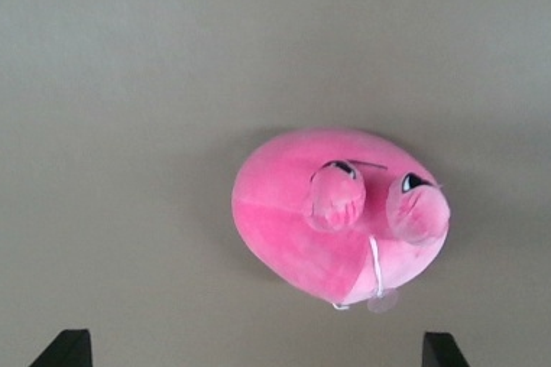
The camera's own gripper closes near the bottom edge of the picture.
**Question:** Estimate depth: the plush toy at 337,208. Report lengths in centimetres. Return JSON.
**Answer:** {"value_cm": 37}

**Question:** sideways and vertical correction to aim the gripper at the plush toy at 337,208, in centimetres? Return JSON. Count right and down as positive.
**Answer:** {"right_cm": 4, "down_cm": -1}

